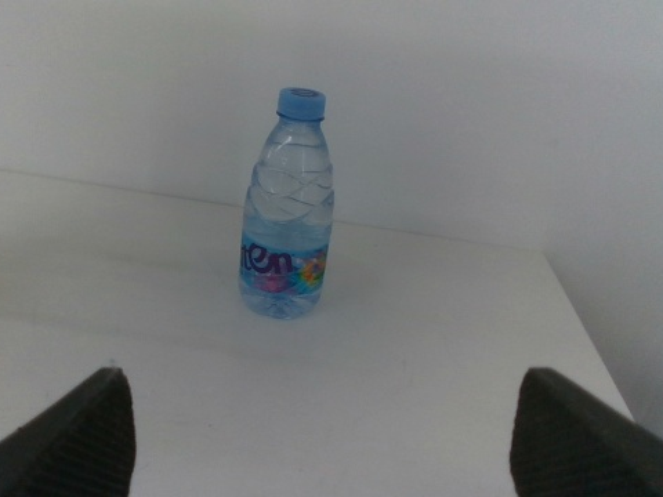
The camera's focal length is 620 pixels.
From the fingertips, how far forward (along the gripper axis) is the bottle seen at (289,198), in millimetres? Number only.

308

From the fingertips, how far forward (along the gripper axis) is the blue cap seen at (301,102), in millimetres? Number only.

306

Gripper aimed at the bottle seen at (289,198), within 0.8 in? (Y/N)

N

